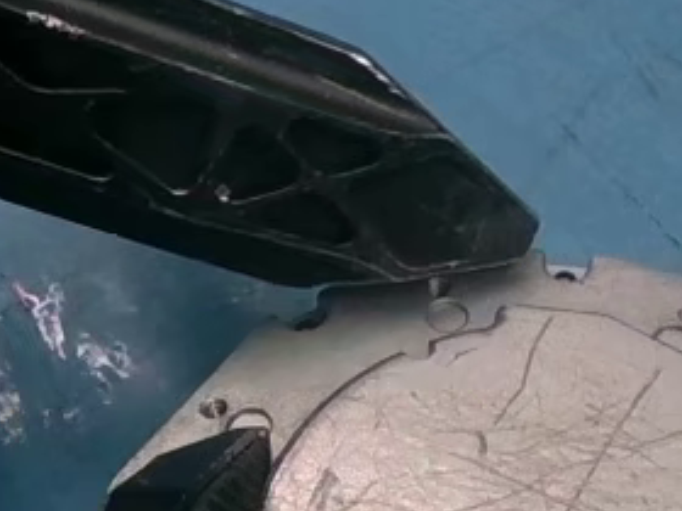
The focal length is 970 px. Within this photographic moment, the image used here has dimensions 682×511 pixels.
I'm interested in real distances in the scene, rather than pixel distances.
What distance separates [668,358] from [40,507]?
0.10 meters

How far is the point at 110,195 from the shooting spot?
10.7cm

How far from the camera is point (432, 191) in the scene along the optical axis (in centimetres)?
11.1

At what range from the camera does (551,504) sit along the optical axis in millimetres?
91

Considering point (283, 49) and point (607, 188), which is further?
point (607, 188)

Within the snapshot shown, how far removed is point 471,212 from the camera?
0.11 metres

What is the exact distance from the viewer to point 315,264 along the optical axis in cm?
11.3

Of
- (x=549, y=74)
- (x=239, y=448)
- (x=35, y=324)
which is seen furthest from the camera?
(x=549, y=74)

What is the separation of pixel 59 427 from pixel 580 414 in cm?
9.5

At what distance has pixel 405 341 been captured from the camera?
110 millimetres

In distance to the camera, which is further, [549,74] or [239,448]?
[549,74]

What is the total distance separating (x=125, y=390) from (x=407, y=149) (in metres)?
0.08

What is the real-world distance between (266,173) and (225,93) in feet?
0.03

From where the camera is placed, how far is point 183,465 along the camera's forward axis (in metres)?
0.09

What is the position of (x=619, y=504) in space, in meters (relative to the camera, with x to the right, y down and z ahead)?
(0.027, 0.024, 0.091)

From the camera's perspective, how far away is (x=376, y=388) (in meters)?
0.10

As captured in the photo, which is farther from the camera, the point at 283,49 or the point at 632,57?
the point at 632,57

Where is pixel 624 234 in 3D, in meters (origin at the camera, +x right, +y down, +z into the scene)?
(0.056, -0.004, 0.186)

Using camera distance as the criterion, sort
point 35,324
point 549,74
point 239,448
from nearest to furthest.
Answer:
1. point 239,448
2. point 35,324
3. point 549,74

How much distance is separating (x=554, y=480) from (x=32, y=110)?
0.07 meters

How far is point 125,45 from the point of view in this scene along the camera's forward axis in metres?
0.10

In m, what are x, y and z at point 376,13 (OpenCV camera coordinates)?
(0.009, -0.058, 0.237)
